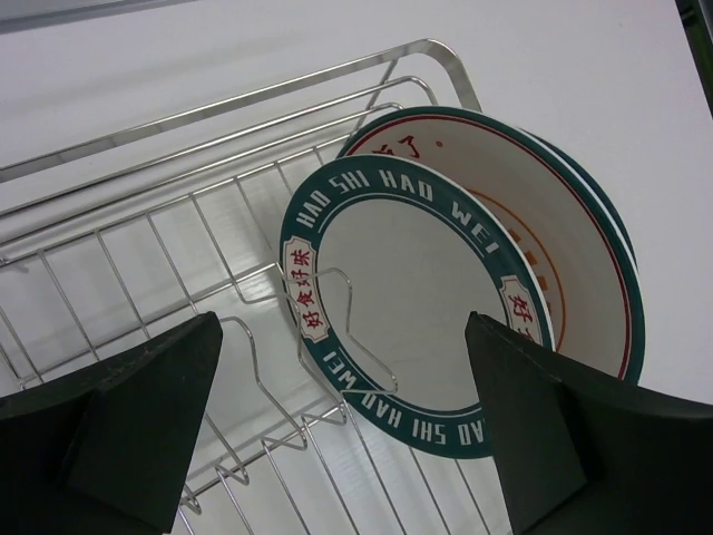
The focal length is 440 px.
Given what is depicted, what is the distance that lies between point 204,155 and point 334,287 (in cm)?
12.9

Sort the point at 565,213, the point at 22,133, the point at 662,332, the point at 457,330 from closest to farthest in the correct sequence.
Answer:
the point at 565,213 < the point at 457,330 < the point at 22,133 < the point at 662,332

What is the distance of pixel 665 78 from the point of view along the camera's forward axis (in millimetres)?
482

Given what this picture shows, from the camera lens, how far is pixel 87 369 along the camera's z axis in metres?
0.096

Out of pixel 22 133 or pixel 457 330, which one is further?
pixel 22 133

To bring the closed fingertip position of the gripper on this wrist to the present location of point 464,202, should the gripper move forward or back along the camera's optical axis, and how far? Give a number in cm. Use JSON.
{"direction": "forward", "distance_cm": 3.7}

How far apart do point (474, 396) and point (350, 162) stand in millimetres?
140

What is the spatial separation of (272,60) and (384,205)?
16.9 centimetres

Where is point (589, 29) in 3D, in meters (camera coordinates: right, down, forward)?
(0.234, -0.243, 0.441)

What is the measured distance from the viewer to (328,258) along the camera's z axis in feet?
0.908

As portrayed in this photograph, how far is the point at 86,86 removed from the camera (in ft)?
0.901

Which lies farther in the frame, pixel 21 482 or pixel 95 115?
pixel 95 115

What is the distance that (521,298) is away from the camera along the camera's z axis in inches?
7.38

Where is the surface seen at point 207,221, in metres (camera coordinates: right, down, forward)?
(-0.104, -0.032, 0.298)

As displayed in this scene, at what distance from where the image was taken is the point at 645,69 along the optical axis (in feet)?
1.543

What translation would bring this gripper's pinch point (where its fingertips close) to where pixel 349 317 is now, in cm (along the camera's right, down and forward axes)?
(-0.1, 1.3, 13.6)

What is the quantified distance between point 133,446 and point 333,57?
31.8 cm

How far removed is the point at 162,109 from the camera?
29.0 centimetres

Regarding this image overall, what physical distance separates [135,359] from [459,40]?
1.256ft

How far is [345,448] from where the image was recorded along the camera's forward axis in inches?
12.81

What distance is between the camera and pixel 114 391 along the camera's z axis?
85mm

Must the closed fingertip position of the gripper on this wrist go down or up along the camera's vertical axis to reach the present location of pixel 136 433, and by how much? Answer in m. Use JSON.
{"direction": "down", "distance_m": 0.017}

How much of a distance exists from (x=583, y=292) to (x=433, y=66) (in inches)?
10.08

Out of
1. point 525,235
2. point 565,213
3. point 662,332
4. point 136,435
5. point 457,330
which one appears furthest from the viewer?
point 662,332

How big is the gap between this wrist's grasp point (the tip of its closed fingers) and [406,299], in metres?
0.104

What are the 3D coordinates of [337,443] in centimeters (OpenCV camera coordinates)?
(-1.8, 13.0, 32.3)

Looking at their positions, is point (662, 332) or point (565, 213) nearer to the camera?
point (565, 213)
